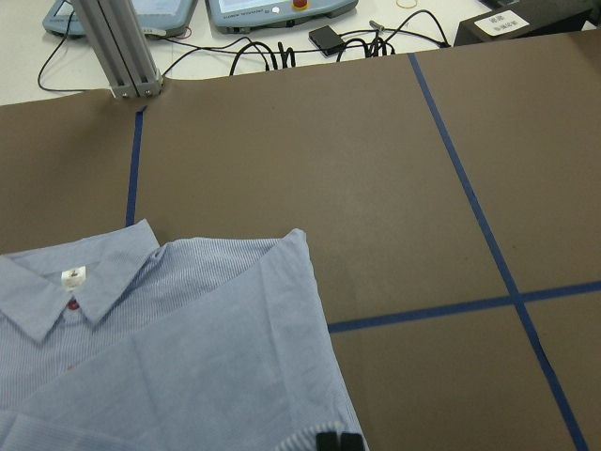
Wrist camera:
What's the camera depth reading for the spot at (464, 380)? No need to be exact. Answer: Roughly 39 cm.
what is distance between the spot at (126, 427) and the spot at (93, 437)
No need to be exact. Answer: approx 3 cm
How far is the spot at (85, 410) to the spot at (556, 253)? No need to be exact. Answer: That's roughly 49 cm.
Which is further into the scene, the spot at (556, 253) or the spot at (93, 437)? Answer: The spot at (556, 253) is further away.
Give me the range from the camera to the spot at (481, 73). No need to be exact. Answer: Estimated at 62 cm.
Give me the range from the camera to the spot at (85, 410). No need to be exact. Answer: Roughly 39 cm.
